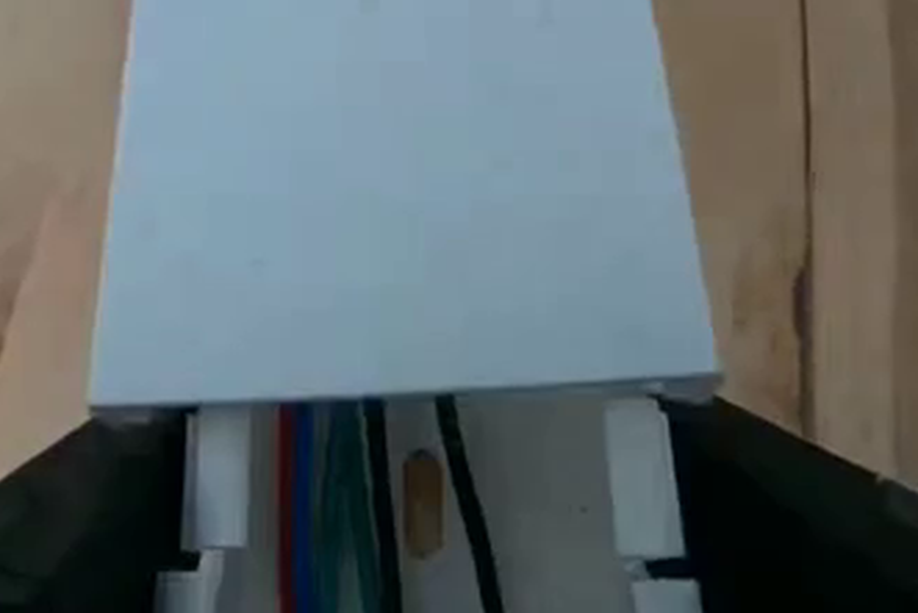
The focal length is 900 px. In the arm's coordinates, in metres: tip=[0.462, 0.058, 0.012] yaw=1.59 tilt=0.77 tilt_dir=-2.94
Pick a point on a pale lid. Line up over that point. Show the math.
Pale lid: at (392, 84)
Going straight down, the gripper lands at: (425, 413)
Offset right in the picture ≈ 0.001 m
Offset up in the picture ≈ 0.026 m
Picture right, in the arm's axes = (cos(yaw), sin(yaw)) = (cos(1.59), sin(1.59)) = (-0.019, 1.000)
Picture up, in the arm's axes = (-sin(yaw), cos(yaw)) = (-1.000, -0.019)
Move = offset right · picture right + offset up · picture up = 0.001 · (-0.019, 1.000) + 0.026 · (-1.000, -0.019) = (-0.026, 0.001) m
Target = tip + move = (0.462, 0.058) + (-0.026, 0.001) = (0.436, 0.059) m
Length of the move = √((-0.026)² + 0.001²) = 0.026 m
Already lined up (within 0.02 m)? 0.026 ≥ 0.02, so no
